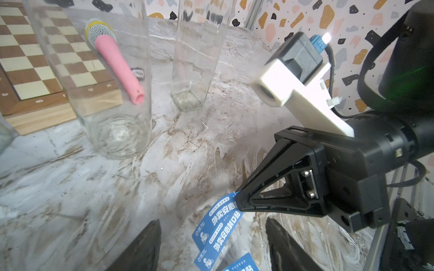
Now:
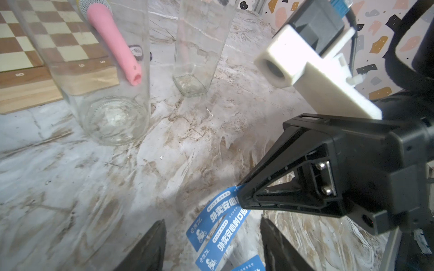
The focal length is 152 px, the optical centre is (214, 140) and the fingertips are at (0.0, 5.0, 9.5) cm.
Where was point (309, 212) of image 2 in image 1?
[296, 213]
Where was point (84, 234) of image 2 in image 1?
[96, 239]
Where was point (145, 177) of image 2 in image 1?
[148, 187]
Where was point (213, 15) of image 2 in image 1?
[207, 34]
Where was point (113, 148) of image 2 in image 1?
[119, 161]
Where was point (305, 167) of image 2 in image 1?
[293, 174]
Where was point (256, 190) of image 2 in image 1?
[251, 195]
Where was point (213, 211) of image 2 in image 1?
[214, 216]
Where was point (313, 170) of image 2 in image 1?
[300, 177]
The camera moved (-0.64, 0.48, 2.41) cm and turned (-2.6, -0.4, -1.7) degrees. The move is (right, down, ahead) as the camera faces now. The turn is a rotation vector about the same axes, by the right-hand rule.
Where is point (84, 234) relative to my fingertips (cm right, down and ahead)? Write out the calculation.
Same point in image 1: (96, 239)
Lens distortion: small
Without the rotation = (96, 239) rotated by (2.6, 0.4, 1.7) degrees = (98, 226)
Parallax in x = 98 - 84 = 14 px
Pixels from centre = 98 - 214 = -116 px
Depth = (focal length * move right - pixels from centre * move ahead) / parallax = (152 * (-0.64) - (-116) * 2.41) / 14 = (-97.28 - (-279.56)) / 14 = 182.28 / 14 = 13.0 cm
Right of the camera ≈ -11.1 cm
Down from the camera ≈ 7.5 cm
From the fingertips = (right, down, depth) - fingertips = (-11.1, 7.5, 13.0) - (0.0, 5.0, 9.5) = (-11.1, 2.5, 3.5) cm
Between the fingers? no
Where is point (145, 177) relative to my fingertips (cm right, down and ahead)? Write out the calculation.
Same point in image 1: (148, 187)
Lens distortion: small
Without the rotation = (148, 187) rotated by (2.6, 0.4, 1.7) degrees = (149, 177)
Parallax in x = 149 - 145 = 4 px, too small to triangulate
Estimated depth ≈ 17.1 cm
Right of the camera ≈ -7.7 cm
Down from the camera ≈ 3.9 cm
From the fingertips = (right, down, depth) - fingertips = (-7.7, 3.9, 17.1) - (0.0, 5.0, 9.5) = (-7.7, -1.1, 7.6) cm
Between the fingers? no
